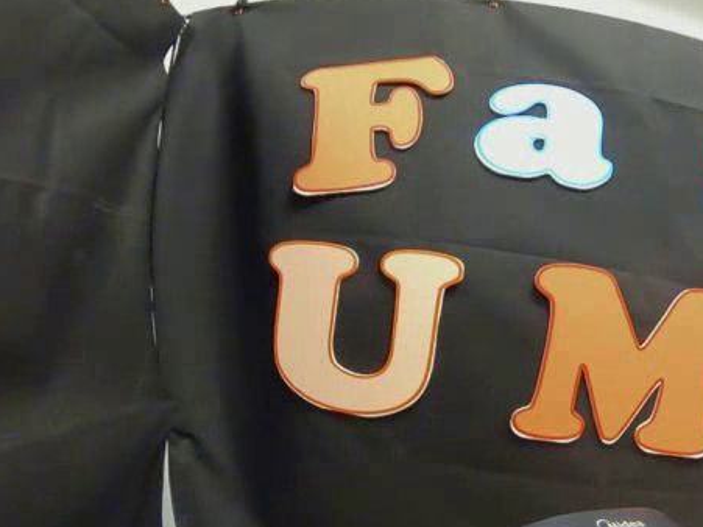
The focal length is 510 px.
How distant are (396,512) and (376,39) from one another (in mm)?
1028

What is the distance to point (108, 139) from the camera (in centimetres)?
82.0

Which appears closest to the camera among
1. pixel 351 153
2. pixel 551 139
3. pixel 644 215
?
pixel 644 215

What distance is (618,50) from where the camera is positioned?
81.0cm

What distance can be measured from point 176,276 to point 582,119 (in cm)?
80.8

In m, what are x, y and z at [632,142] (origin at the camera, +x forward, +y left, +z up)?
(0.762, -0.475, 0.273)

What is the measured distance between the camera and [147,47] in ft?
3.024

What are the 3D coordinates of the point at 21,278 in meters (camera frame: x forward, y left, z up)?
(0.598, 0.466, 0.009)

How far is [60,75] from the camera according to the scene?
66.9 cm

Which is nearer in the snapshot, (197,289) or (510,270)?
(510,270)

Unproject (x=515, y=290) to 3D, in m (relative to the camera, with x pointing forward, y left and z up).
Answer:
(0.760, -0.258, -0.042)

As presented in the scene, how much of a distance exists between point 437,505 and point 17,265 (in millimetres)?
789

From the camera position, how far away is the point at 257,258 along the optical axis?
923 millimetres

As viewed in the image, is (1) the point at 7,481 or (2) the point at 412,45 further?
(2) the point at 412,45

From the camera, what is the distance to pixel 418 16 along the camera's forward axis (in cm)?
92.8

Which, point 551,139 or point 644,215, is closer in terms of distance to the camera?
point 644,215

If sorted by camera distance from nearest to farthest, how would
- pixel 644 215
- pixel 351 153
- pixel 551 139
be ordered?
1. pixel 644 215
2. pixel 551 139
3. pixel 351 153

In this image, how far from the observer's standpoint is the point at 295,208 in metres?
0.903

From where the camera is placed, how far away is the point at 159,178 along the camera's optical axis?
0.956 metres

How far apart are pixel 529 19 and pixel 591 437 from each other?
3.010ft

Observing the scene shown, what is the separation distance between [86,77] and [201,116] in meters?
0.288

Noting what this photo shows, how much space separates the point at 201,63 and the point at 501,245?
0.788m

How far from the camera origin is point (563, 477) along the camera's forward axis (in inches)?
26.47
